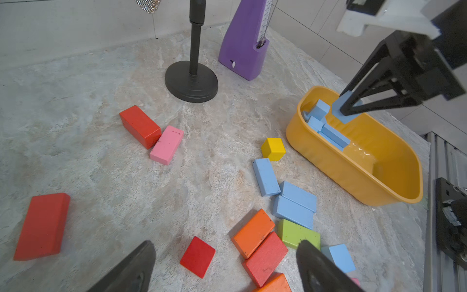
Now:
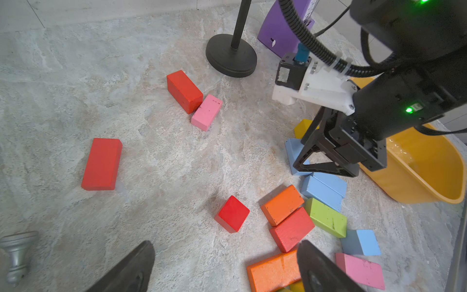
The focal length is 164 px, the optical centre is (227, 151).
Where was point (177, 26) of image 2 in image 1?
[133, 58]
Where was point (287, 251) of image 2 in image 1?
[261, 286]
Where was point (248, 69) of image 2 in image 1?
[210, 93]
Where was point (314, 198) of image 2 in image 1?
[285, 220]
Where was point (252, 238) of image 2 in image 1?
[224, 277]
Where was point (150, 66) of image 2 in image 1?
[103, 103]
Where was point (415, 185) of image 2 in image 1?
[378, 189]
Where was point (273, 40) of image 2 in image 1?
[233, 61]
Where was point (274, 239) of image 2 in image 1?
[248, 273]
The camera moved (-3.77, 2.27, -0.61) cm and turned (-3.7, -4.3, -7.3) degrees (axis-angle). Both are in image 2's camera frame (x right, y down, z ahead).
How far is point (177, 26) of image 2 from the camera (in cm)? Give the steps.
In image 1: (133, 58)
Lens distortion: small, but non-square pixels can throw off triangulation
Depth ≈ 35.1 cm
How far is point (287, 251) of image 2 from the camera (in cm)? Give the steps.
In image 1: (261, 286)
Lens distortion: small, but non-square pixels can throw off triangulation
Depth ≈ 20.0 cm
